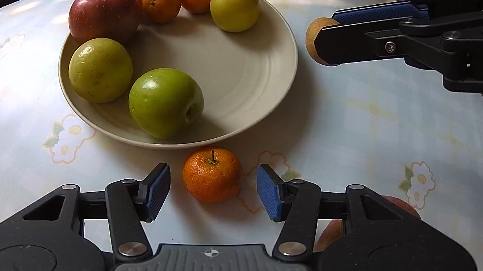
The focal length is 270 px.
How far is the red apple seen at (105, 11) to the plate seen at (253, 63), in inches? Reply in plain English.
The distance separating the red apple seen at (105, 11) and the plate seen at (253, 63) is roughly 5.1in.

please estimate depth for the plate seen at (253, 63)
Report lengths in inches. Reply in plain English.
The plate seen at (253, 63) appears at a camera distance of 9.0in.

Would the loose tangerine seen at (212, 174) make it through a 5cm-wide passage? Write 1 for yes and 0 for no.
1

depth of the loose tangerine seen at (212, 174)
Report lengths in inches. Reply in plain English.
The camera is separated from the loose tangerine seen at (212, 174) by 5.9in.

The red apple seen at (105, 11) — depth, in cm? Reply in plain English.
Measured from the camera, the red apple seen at (105, 11) is 18.3cm away.

